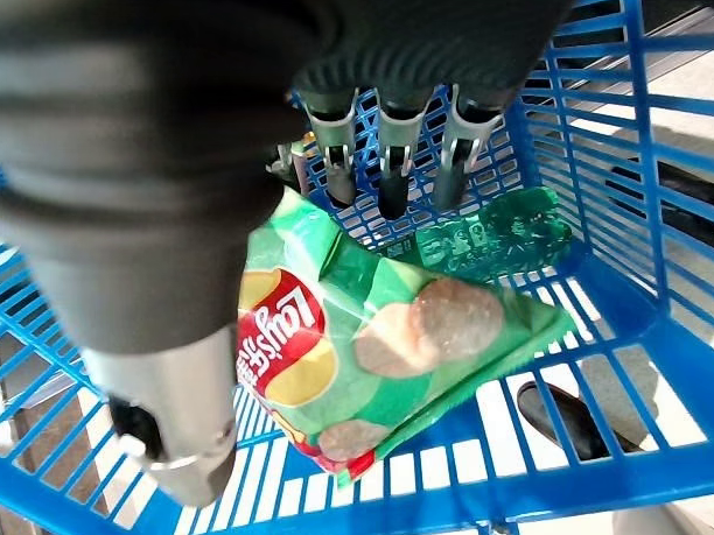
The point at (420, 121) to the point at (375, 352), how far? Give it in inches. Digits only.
3.5

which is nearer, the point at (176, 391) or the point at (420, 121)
point at (176, 391)

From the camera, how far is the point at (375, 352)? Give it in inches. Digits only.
5.1

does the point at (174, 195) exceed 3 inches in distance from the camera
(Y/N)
N

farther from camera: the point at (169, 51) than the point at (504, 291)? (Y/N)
N

